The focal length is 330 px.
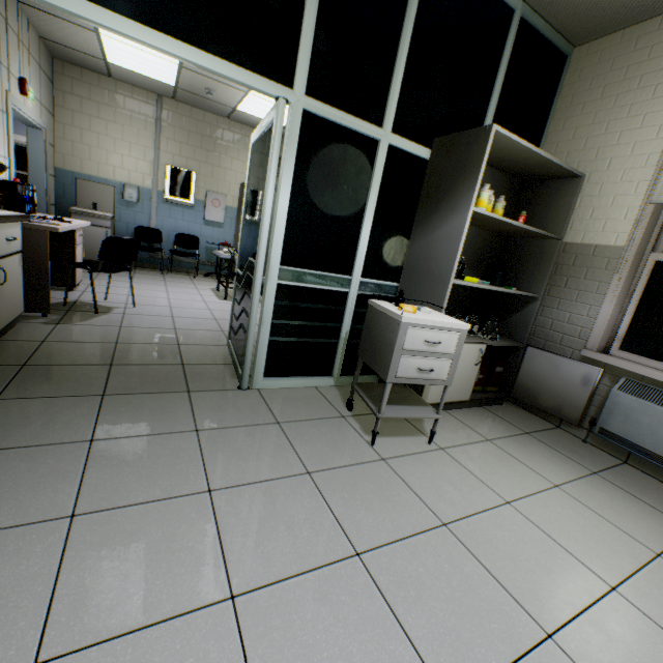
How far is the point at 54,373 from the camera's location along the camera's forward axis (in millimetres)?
2248

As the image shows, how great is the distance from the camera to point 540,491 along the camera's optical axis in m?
2.00

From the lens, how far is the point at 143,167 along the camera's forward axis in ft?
21.4

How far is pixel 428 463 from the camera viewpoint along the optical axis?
2.06 m

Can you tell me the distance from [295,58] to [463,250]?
2.01 m

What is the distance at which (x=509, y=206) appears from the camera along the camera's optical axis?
319 cm

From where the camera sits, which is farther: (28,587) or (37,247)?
(37,247)

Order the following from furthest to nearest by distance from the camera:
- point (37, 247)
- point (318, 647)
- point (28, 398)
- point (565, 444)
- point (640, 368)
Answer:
point (37, 247) → point (565, 444) → point (640, 368) → point (28, 398) → point (318, 647)

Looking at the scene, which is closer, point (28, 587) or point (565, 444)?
point (28, 587)

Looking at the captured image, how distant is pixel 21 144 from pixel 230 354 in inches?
491

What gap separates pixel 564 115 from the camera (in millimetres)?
3074

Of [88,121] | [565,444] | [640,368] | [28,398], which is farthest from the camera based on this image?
[88,121]

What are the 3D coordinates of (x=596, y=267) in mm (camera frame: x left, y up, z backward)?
(-2236, 538, -2801)

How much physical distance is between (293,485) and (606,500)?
193 centimetres

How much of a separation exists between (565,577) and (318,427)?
1.41m

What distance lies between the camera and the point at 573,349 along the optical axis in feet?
9.59

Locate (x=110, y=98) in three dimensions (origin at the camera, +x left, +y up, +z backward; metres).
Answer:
(4.00, 4.20, -5.99)

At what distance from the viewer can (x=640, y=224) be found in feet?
8.34

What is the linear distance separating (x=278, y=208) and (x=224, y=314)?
2.66 meters

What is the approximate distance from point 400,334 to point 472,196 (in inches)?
45.1

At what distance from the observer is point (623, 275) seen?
2623 mm

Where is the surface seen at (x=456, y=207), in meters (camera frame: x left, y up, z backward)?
(-0.90, 0.89, -2.38)

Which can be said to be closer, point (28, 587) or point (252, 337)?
point (28, 587)
